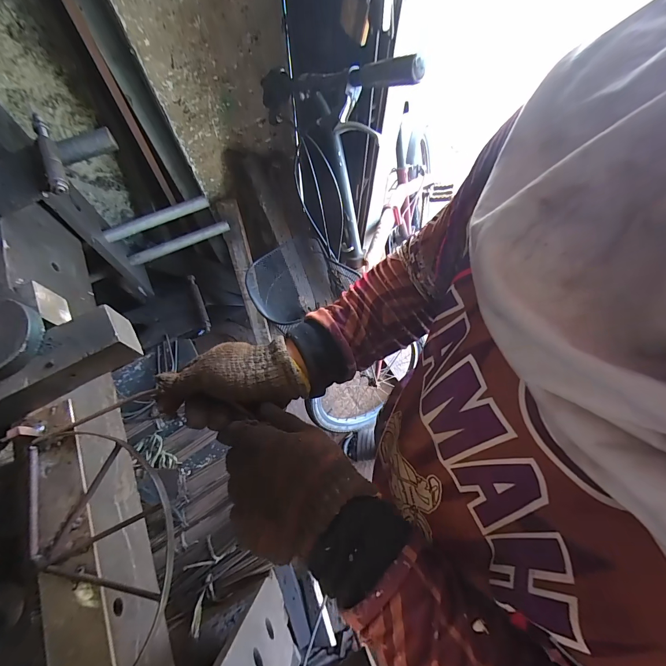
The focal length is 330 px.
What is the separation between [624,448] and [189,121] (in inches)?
36.54

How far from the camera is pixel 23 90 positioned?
0.674 meters

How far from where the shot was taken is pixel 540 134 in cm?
17.9

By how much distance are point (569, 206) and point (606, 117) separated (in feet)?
0.149

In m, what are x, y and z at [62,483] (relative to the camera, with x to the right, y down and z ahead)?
(-0.261, 0.144, 0.315)

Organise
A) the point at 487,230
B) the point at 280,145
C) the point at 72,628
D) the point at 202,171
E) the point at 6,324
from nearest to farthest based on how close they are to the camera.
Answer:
the point at 487,230, the point at 72,628, the point at 6,324, the point at 202,171, the point at 280,145

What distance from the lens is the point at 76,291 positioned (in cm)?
54.5

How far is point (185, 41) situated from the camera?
62.3cm

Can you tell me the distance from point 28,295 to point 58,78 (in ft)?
2.147

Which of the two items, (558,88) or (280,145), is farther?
(280,145)

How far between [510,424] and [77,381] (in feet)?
1.343

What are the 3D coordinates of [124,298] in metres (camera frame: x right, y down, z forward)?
(-0.598, -0.099, 0.939)

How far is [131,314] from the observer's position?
965 mm

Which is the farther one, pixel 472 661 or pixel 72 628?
pixel 72 628

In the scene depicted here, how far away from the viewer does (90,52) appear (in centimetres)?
61.5

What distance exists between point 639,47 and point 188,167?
3.113 ft

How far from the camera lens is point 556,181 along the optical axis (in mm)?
151

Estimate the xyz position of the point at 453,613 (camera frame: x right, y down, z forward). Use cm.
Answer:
(7.8, 18.0, 21.1)

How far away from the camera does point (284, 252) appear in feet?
3.498

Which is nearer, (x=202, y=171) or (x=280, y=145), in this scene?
(x=202, y=171)

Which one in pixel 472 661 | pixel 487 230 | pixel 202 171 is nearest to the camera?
pixel 487 230

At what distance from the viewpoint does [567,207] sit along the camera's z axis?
0.150m

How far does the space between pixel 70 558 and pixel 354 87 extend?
0.660 metres
